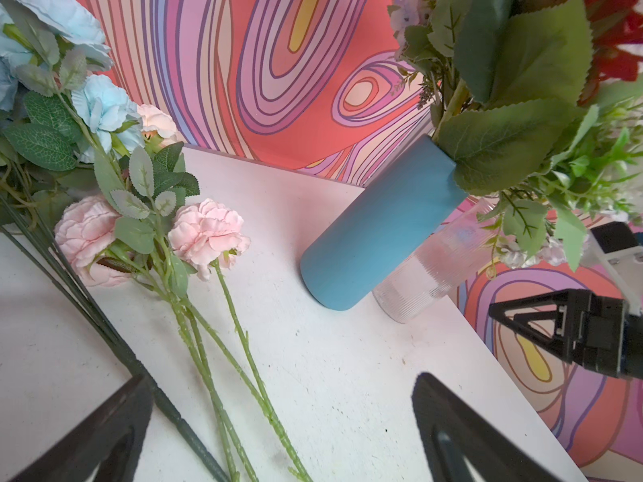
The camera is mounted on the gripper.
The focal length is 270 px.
Operator: Comparing closeness to the camera, which of these claims is a mistake: the green leaf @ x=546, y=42 is nearer or the blue vase is nearer?
Robot: The blue vase is nearer
Operator: Suppose the picture is shown in a mirror. Does the green leaf then appear on the right?
Robot: No
Operator: Would a person facing the camera need to reach to their right to get the green leaf?
Robot: No
Operator: From the camera's view, which way would the blue vase have to be slid to move it away from the gripper, left or right?
Robot: Right
Operator: If the camera's far clipping plane were pulled steadily inward, which of the blue vase or the green leaf would get clipped first?
Robot: The blue vase
